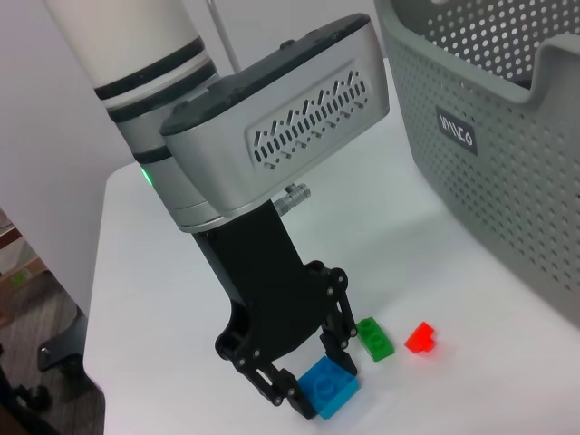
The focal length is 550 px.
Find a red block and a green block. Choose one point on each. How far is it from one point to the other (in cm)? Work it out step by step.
Red block: at (421, 338), depth ≈ 36.2 cm
Green block: at (376, 340), depth ≈ 37.6 cm
Offset in the image plane ≈ 2.8 cm
Depth offset = 37.6 − 36.2 = 1.4 cm
Straight-line distance = √(offset in the image plane² + depth offset²) = √(2.8² + 1.4²) = 3.1 cm
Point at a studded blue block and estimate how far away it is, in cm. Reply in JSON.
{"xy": [328, 389], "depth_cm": 35.7}
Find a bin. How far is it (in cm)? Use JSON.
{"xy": [507, 173], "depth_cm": 32.8}
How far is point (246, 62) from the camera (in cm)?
74.3
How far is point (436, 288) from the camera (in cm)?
40.8
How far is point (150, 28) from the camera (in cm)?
25.1
